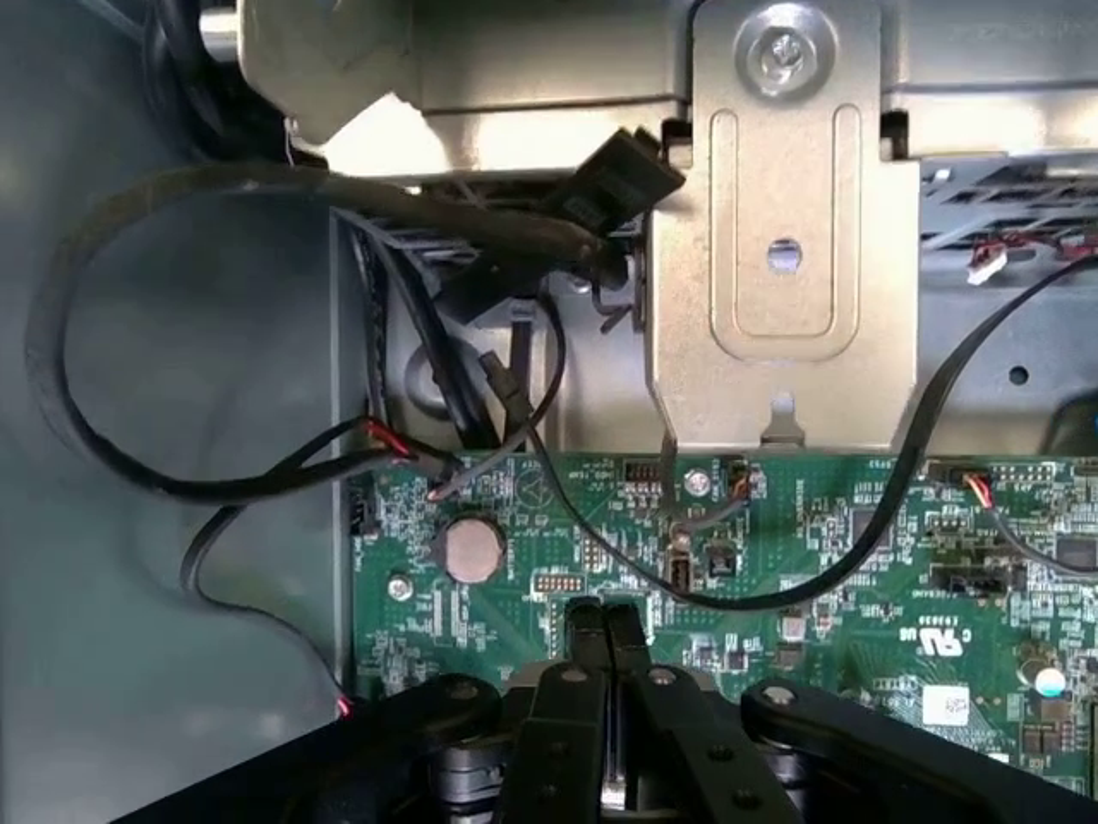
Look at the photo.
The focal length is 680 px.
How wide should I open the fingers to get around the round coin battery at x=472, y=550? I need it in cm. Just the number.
2.2
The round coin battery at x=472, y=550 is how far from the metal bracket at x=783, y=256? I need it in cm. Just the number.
13.0
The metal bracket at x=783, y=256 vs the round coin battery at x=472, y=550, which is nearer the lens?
metal bracket
